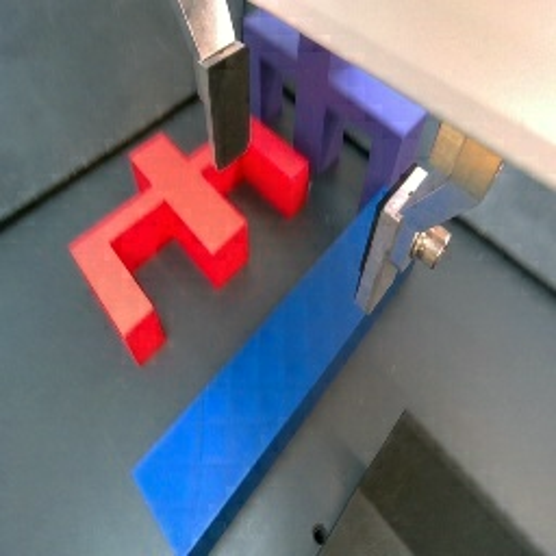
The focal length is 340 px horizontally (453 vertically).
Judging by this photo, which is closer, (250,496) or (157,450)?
(157,450)

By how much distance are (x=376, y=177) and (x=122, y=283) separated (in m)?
0.178

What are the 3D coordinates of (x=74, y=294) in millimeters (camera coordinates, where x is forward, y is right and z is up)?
(234, -136, -7)

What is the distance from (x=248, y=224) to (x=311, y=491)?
0.492ft

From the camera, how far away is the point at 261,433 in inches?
6.22

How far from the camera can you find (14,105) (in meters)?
0.255

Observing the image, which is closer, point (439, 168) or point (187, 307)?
point (439, 168)

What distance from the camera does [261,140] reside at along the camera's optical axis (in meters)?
0.265

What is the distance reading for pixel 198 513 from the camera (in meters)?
0.142

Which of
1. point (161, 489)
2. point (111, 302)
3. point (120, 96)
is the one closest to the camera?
point (161, 489)

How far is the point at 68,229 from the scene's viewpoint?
261 mm

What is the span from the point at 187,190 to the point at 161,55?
0.458 feet

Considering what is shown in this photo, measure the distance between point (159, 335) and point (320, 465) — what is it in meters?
0.112

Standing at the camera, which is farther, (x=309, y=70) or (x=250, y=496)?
(x=309, y=70)

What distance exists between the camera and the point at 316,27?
0.072 metres

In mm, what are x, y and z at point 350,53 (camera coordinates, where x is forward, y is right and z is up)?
(70, 16, 35)

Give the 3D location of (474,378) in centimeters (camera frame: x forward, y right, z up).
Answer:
(21.1, 12.7, -4.6)

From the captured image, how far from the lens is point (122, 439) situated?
0.191 m

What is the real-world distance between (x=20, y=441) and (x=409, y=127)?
0.270 m

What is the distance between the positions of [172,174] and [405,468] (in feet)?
0.665

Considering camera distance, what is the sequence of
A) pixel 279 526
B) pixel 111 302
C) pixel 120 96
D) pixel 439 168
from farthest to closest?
pixel 120 96 → pixel 111 302 → pixel 279 526 → pixel 439 168

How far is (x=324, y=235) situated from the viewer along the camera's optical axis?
26.2 centimetres

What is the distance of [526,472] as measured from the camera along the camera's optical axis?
0.187m
